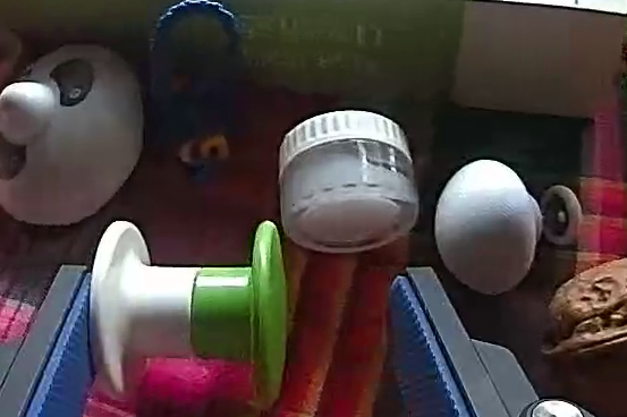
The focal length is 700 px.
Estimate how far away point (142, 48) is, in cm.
17.2
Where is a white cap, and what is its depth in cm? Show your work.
Position in the image: (323, 128)
Opposite edges: (281, 144), (404, 133)
Apparent size = √((404 - 281)² + (144 - 133)²) = 123 px
Real size ≈ 2.4 cm
Depth = focal length · real size / apparent size = 700 · 2.4 / 123 = 13.7 cm
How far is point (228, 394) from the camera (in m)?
0.13
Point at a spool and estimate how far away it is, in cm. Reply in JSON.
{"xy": [146, 307], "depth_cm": 11.3}
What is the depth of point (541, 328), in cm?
12.6
